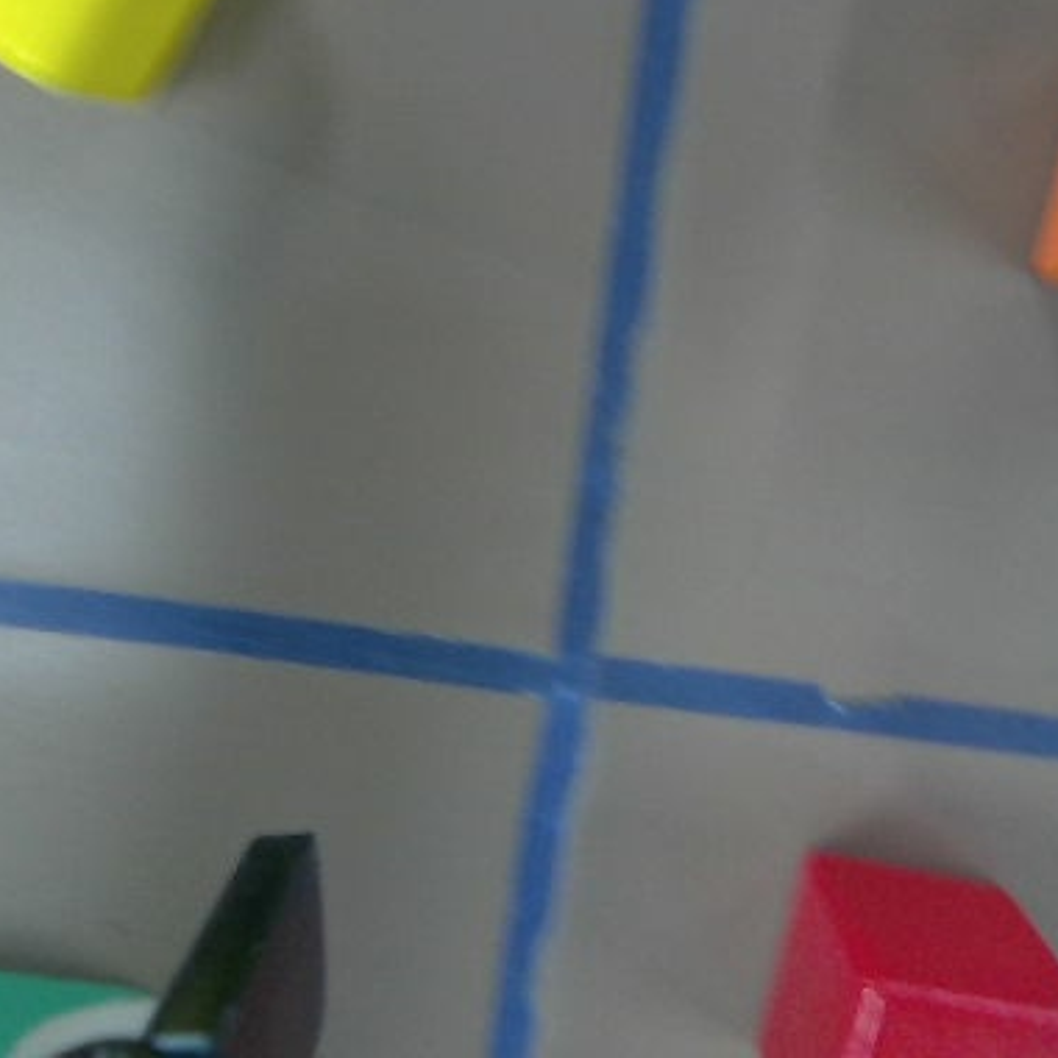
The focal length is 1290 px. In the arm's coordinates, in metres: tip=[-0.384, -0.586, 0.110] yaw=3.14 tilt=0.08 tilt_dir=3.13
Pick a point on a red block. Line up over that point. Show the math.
Red block: at (909, 961)
Where the gripper would land: (621, 606)
Error right in the picture ~ 0.051 m
Error up in the picture ~ -0.063 m
Picture right, in the arm's axes = (cos(yaw), sin(yaw)) = (cos(3.14), sin(3.14)) = (-1.000, 0.002)
Picture up, in the arm's axes = (-sin(yaw), cos(yaw)) = (-0.002, -1.000)
Move = error right * picture right + error up * picture up = 0.051 * (-1.000, 0.002) + (-0.063) * (-0.002, -1.000) = (-0.051, 0.063) m
Target = tip + move = (-0.384, -0.586) + (-0.051, 0.063) = (-0.435, -0.523) m
Length of the move = sqrt((-0.051)**2 + 0.063**2) = 0.081 m
Lined up already (within 0.02 m)? 0.081 >= 0.02, so no
